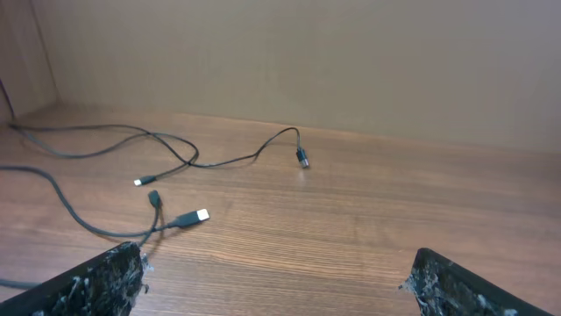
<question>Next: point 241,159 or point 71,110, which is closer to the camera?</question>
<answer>point 241,159</answer>
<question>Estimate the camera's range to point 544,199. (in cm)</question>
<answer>45.7</answer>
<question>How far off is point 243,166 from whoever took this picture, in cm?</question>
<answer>46.4</answer>
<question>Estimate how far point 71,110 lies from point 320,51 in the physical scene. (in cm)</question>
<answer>53.1</answer>
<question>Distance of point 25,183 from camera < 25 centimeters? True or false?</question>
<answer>False</answer>
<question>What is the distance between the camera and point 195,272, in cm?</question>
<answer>28.4</answer>
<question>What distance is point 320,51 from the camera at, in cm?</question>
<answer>54.7</answer>
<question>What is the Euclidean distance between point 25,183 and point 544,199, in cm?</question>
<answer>77.4</answer>
